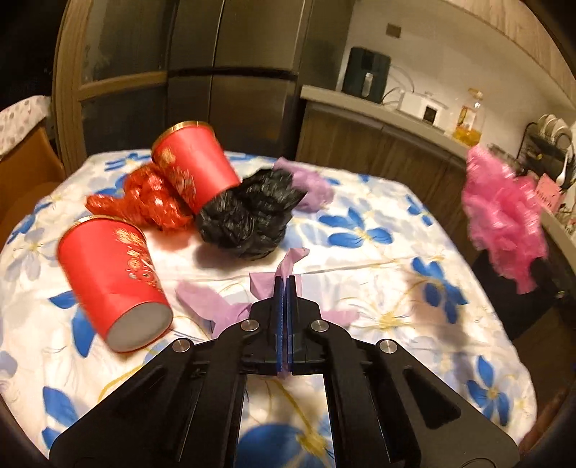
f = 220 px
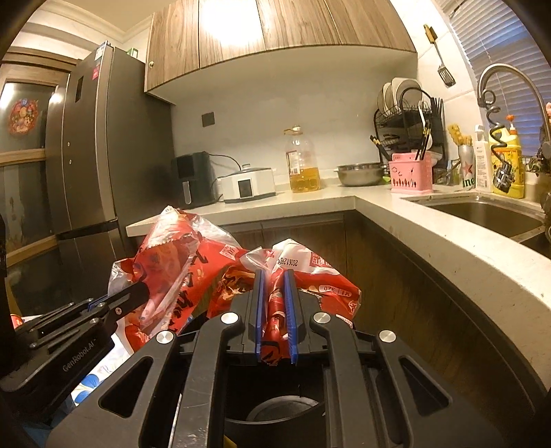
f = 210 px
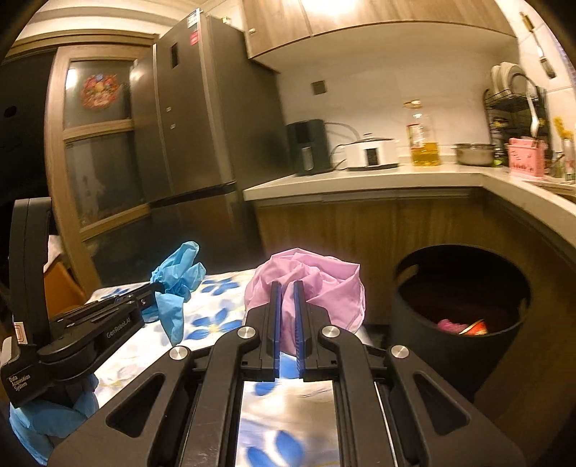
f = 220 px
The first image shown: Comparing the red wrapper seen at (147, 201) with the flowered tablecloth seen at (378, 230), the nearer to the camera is the red wrapper.
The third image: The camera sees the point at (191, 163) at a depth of 89.0 cm.
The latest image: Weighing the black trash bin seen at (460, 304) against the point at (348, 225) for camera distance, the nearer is the black trash bin seen at (460, 304).
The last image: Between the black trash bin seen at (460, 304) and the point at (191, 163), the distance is 104.9 cm.
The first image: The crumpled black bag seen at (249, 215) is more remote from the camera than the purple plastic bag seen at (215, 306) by 2.8 cm.
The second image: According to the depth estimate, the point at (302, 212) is 70.8 cm from the camera.
